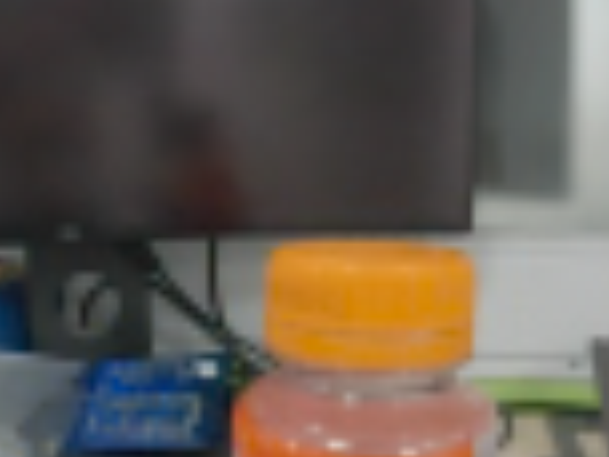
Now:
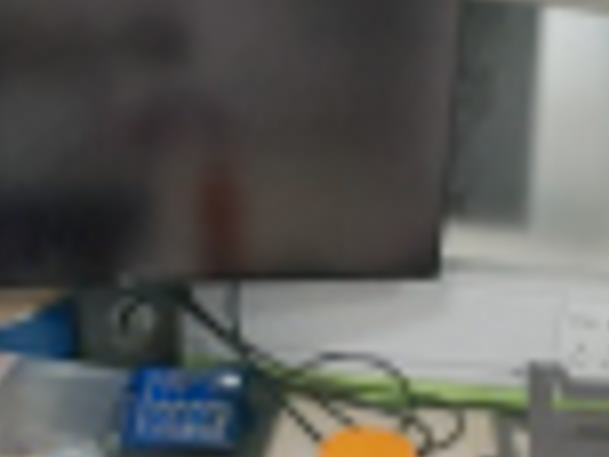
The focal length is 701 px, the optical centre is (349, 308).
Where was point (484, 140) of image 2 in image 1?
[517, 77]
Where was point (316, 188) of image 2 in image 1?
[312, 111]
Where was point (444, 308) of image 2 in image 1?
[481, 281]
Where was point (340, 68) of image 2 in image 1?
out of view
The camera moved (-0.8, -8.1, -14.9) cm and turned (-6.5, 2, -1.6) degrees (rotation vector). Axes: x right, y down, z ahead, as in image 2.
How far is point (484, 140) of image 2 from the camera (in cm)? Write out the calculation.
Same point in image 1: (517, 77)
Lens distortion: too large to triangulate
Depth: about 67.5 cm
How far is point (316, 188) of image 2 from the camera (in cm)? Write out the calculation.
Same point in image 1: (312, 111)
Lens distortion: small
With the camera's turn undone = (312, 111) rotated by (6.5, -2, 1.6) degrees = (292, 20)
Disparity in y = 20 - 188 = -168 px
Pixels from centre = 20 - 308 = -288 px
Depth = (focal length * move down - pixels from centre * move ahead) / disparity = (701 * (-8.1) - (-288) * (-14.9)) / (-168) = (-5678.1 - 4291.2) / (-168) = -9969.3 / (-168) = 59.3 cm
